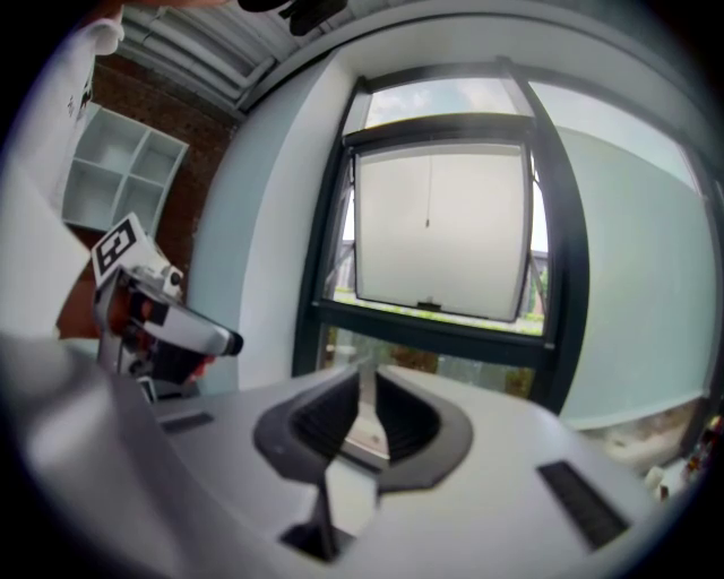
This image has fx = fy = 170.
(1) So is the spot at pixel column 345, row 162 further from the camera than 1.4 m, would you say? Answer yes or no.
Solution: no
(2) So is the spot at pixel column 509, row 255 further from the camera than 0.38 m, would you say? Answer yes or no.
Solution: yes
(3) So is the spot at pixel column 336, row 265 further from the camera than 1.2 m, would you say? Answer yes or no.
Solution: no
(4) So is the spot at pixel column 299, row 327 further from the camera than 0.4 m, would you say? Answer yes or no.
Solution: yes
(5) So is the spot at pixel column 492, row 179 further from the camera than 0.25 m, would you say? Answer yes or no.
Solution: yes
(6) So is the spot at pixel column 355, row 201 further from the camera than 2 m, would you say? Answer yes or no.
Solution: no
